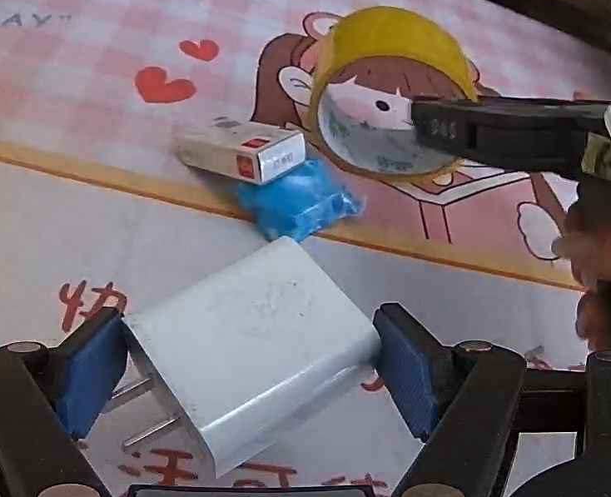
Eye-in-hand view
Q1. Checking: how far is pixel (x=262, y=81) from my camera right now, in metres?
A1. 0.364 metres

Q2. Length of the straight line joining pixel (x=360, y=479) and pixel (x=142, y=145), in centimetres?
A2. 18.8 centimetres

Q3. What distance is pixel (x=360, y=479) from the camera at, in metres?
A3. 0.227 metres

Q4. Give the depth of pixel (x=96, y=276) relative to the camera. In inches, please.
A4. 9.6 inches

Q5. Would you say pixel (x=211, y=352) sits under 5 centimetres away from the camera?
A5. No

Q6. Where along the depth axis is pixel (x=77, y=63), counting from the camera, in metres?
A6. 0.323 metres

